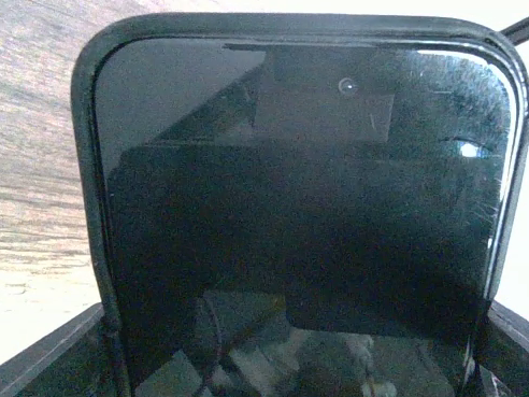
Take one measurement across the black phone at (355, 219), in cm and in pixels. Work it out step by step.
Physical size ≈ 7.8 cm
Edge pixels: (88, 219), (511, 219)
Apparent size = 511 − 88 = 423 px
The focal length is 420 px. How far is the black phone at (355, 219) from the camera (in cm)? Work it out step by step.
Depth = focal length × physical size / apparent size = 420 × 7.8 / 423 = 7.7 cm
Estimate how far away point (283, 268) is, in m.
0.080
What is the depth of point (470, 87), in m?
0.070
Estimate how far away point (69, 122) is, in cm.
28.6
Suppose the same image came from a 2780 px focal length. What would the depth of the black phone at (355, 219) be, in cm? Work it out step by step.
Depth = focal length × physical size / apparent size = 2780 × 7.8 / 423 = 51.3 cm
